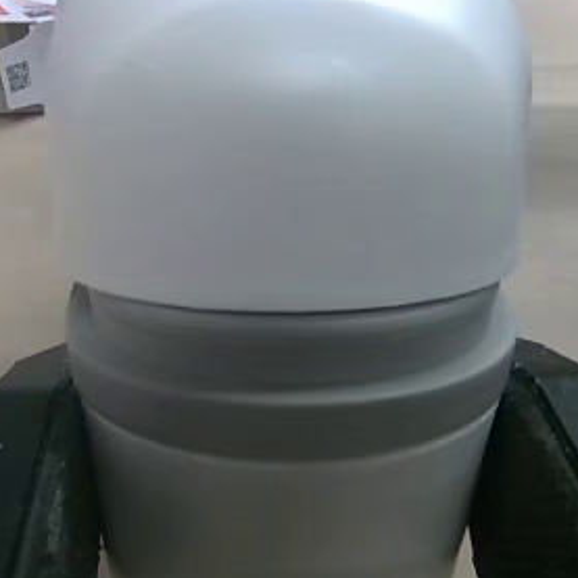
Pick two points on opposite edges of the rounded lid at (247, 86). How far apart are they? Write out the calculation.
Physical size ≈ 4.1 cm
Edges: (49, 86), (528, 86)
Apparent size = 528 - 49 = 479 px
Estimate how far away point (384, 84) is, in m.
0.062
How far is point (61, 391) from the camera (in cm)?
7.7
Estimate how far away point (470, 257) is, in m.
0.066
